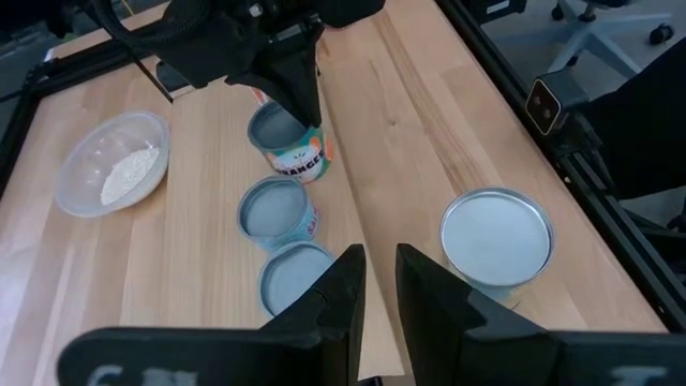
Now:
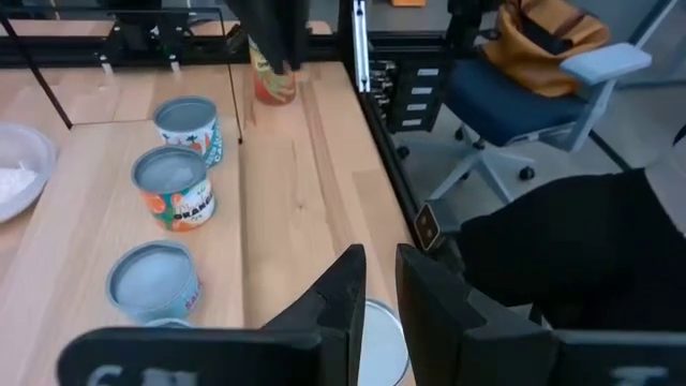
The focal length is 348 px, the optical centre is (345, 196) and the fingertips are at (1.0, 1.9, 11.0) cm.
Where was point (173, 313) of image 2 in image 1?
[298, 238]
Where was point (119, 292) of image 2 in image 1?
[249, 226]
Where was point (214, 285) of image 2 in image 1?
[330, 210]
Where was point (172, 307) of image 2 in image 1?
[295, 233]
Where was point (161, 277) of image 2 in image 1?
[280, 209]
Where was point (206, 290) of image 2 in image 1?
[323, 214]
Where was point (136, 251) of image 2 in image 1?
[254, 189]
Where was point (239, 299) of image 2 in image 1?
[356, 220]
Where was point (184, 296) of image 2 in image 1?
[305, 222]
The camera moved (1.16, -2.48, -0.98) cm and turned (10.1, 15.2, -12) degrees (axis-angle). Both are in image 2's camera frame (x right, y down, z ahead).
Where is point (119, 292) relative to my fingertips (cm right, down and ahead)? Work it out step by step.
In image 1: (249, 226)
Lens distortion: small
Without the rotation = (249, 226) rotated by (-10.1, -15.2, 12) degrees = (123, 262)
Shift in y = 262 - 292 = -30 px
Pixels from centre = 262 - 196 = 66 px
Depth = (focal length · move down - pixels from centre · move ahead) / shift = (348 · (-2.48) - 66 · (-0.98)) / (-30) = (-863.04 - (-64.68)) / (-30) = -798.36 / (-30) = 26.6 cm
Right of the camera ≈ -17.5 cm
Down from the camera ≈ 7.4 cm
Offset = (right, down, depth) - fingertips = (-17.5, 7.4, 26.6) - (1.0, 1.9, 11.0) = (-18.5, 5.5, 15.6) cm
Would closing now pinch that exact spot? no
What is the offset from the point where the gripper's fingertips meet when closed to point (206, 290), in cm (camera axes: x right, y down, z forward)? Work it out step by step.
In image 1: (323, 214)
Lens distortion: small
Without the rotation = (323, 214) rotated by (-10.1, -15.2, 12) degrees = (215, 264)
Shift in y = 264 - 290 = -26 px
Pixels from centre = 264 - 196 = 68 px
Depth = (focal length · move down - pixels from centre · move ahead) / shift = (348 · (-2.48) - 68 · (-0.98)) / (-26) = (-863.04 - (-66.64)) / (-26) = -796.4 / (-26) = 30.6 cm
Right of the camera ≈ -12.4 cm
Down from the camera ≈ 8.3 cm
Offset = (right, down, depth) - fingertips = (-12.4, 8.3, 30.6) - (1.0, 1.9, 11.0) = (-13.4, 6.4, 19.6) cm
Would closing now pinch that exact spot? no
